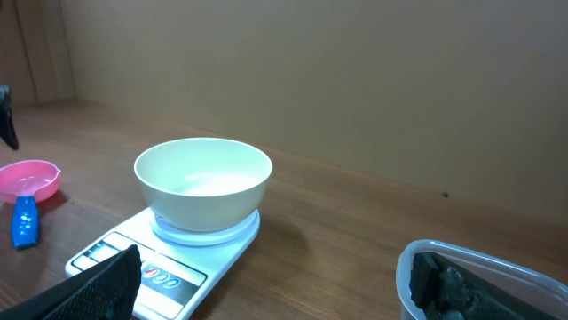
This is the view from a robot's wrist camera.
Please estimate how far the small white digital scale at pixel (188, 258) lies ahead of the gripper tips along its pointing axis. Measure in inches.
6.8 in
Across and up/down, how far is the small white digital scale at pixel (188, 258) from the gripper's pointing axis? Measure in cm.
left 10.4 cm / down 16.1 cm
